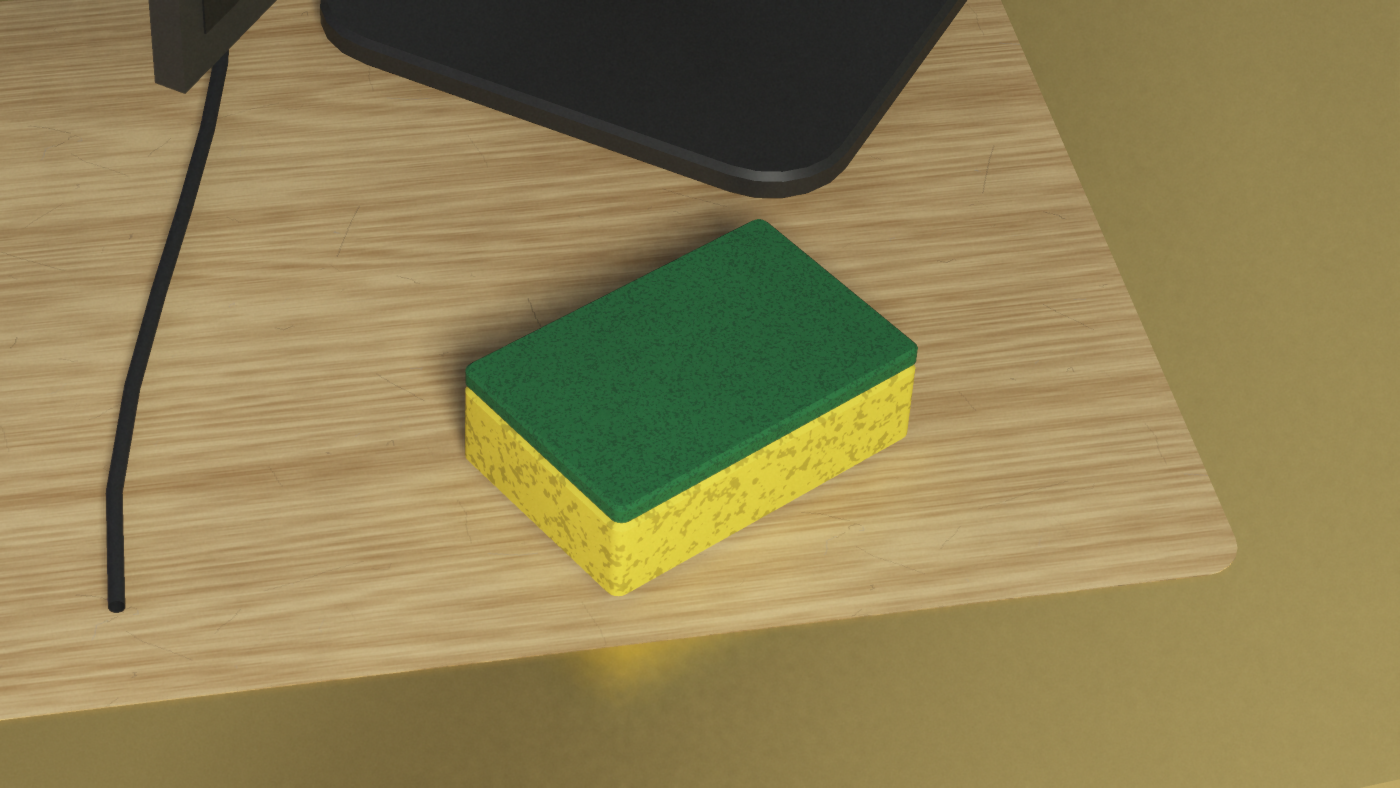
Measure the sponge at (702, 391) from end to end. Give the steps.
Actual size ≈ 10.7 cm
Opposite edges: (510, 500), (864, 301)
Size in pixels = √((864 - 510)² + (500 - 301)²) = 406 px
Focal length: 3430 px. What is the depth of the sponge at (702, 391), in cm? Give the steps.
Depth = focal length × actual size / size in pixels = 3430 × 10.7 / 406 = 90.4 cm
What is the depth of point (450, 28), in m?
1.012
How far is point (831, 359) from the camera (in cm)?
88.2
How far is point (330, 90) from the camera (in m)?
1.004
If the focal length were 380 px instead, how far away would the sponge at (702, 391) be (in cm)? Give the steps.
Depth = focal length × actual size / size in pixels = 380 × 10.7 / 406 = 10.0 cm
